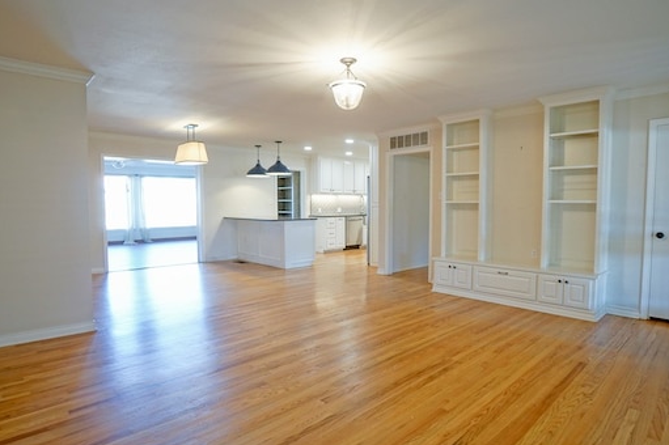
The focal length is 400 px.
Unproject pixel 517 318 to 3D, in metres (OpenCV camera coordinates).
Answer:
(2.06, 1.08, 4.36)

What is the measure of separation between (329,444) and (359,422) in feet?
0.91

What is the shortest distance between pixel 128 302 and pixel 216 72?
3.23m

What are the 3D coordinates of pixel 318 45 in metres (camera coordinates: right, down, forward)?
(-0.12, -1.42, 3.29)

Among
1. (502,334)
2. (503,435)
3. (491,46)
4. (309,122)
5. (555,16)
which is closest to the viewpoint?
(503,435)

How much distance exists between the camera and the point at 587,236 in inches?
186

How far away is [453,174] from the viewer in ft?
19.1

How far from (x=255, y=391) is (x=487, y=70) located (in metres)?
3.47

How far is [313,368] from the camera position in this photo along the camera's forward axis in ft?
10.3

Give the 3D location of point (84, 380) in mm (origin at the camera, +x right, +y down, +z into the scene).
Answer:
(-1831, 1164, 2994)

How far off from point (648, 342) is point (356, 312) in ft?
9.57

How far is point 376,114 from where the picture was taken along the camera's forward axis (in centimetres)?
575

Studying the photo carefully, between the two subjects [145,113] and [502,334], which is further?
[145,113]

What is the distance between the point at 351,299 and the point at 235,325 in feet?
5.62

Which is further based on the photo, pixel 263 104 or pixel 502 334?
pixel 263 104

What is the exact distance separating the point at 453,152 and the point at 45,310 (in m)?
5.40

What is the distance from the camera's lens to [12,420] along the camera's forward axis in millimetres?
2444

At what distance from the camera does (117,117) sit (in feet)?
20.1

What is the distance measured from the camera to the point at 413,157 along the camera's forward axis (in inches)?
296

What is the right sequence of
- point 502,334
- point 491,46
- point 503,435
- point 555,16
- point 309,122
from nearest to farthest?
point 503,435
point 555,16
point 491,46
point 502,334
point 309,122

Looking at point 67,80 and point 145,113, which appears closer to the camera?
point 67,80

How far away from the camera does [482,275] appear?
521cm

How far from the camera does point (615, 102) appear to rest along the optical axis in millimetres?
4436
